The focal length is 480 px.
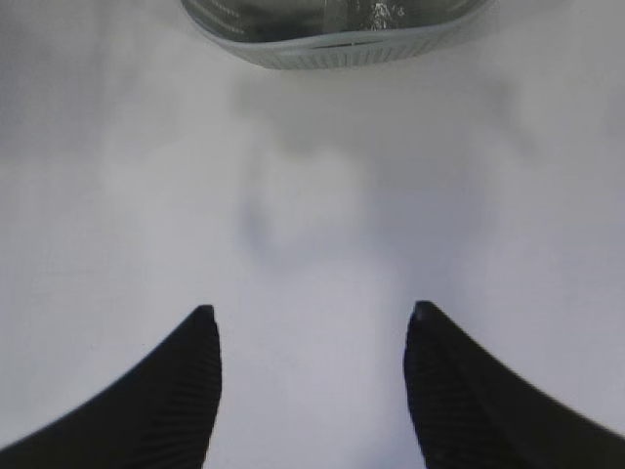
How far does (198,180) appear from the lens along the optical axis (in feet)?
0.995

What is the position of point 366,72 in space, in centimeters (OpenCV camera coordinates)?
(3.2, -8.7, 29.1)

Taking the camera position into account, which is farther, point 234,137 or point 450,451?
point 234,137

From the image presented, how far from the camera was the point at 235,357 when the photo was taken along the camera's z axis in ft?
1.003

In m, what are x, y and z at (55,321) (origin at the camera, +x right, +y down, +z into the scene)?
(-0.169, 0.069, 0.315)

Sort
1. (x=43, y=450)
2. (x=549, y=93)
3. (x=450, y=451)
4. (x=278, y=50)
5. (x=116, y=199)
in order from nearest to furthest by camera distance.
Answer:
(x=43, y=450) < (x=450, y=451) < (x=278, y=50) < (x=549, y=93) < (x=116, y=199)

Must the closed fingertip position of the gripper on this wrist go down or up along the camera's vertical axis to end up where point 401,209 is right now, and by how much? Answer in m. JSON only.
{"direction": "up", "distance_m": 0.030}

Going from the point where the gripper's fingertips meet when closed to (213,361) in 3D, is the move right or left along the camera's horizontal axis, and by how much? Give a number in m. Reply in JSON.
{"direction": "left", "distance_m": 0.022}

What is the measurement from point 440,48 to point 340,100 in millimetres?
66

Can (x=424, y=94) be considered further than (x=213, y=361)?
Yes

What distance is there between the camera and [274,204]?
11.79 inches

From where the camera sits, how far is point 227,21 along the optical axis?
27.7cm

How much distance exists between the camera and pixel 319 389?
302mm

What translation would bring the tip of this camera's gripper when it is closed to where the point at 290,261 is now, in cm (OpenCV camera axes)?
(-1.4, 0.3, 17.9)

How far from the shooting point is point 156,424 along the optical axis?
0.073 meters

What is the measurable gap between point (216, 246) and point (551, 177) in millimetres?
207

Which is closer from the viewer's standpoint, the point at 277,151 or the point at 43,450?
the point at 43,450

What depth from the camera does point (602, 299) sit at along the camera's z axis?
0.935 ft

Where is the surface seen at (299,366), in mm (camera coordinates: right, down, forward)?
(-10, 95, 302)

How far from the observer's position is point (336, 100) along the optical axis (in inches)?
11.57

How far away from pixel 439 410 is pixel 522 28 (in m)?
0.257

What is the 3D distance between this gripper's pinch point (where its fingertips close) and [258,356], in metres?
0.197

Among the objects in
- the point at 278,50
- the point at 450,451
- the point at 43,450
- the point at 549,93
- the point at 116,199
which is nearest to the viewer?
the point at 43,450

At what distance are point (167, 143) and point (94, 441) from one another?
259mm

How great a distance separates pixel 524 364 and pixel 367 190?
0.464 ft

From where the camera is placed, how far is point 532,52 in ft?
0.926

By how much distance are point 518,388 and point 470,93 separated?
0.237m
